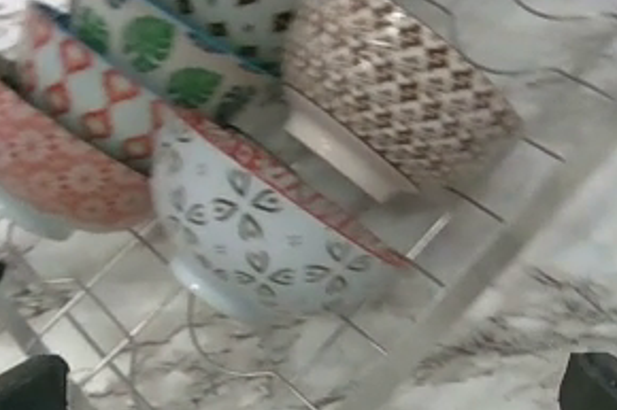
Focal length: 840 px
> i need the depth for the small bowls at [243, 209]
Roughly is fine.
approximately 30 cm
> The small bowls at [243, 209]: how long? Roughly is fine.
approximately 9 cm
